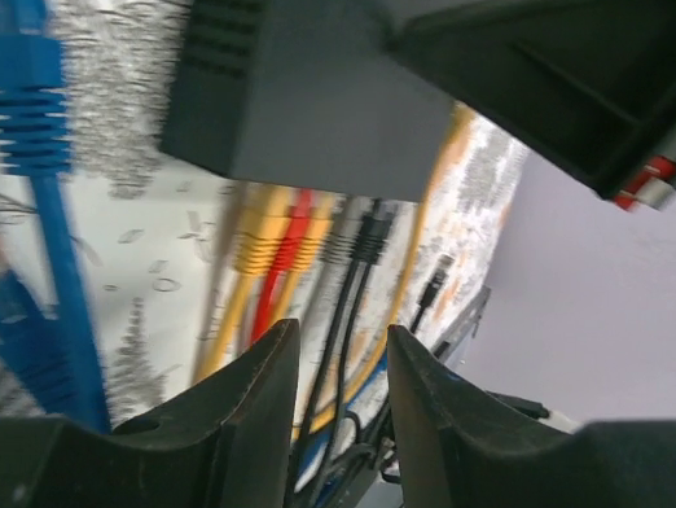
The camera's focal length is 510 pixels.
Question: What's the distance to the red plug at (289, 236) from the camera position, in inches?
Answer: 7.0 inches

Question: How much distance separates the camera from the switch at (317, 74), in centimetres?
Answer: 14.0 centimetres

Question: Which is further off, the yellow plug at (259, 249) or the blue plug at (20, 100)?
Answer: the yellow plug

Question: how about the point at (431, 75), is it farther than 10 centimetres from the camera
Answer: yes

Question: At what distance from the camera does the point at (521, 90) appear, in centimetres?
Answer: 16.8 centimetres

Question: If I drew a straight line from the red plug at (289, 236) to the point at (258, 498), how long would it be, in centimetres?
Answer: 11.2 centimetres

